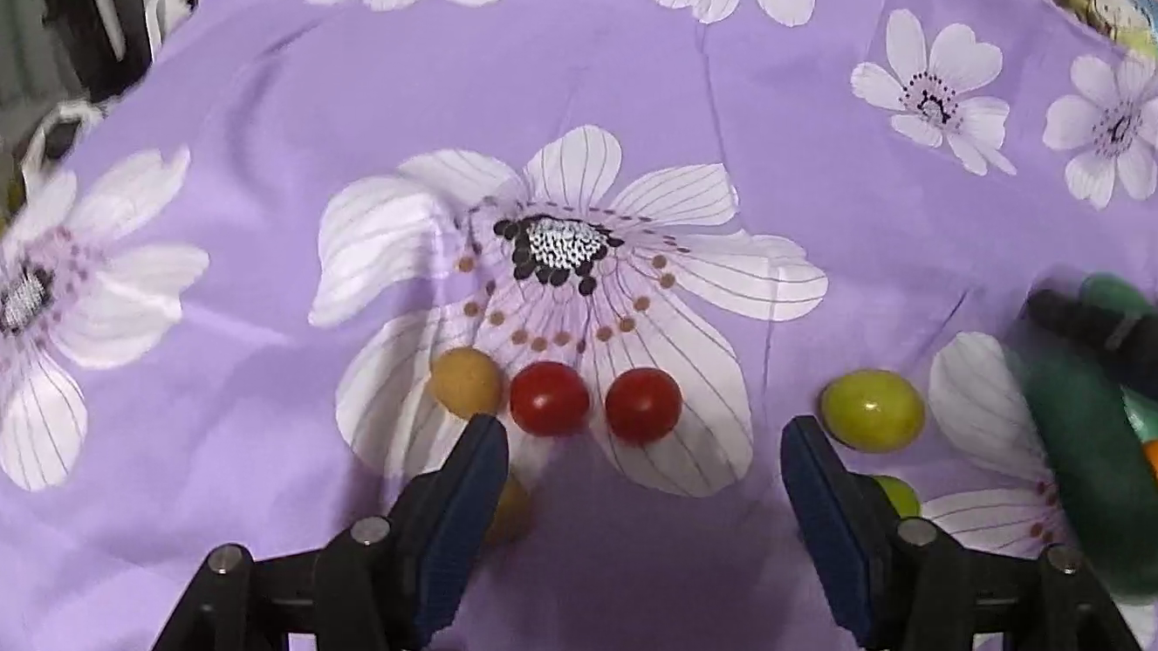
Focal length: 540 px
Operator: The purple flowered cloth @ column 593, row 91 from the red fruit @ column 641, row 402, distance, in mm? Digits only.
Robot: 252
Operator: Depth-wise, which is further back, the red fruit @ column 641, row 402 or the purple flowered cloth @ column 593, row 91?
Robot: purple flowered cloth
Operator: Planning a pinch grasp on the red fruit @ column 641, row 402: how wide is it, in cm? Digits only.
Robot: 2.8
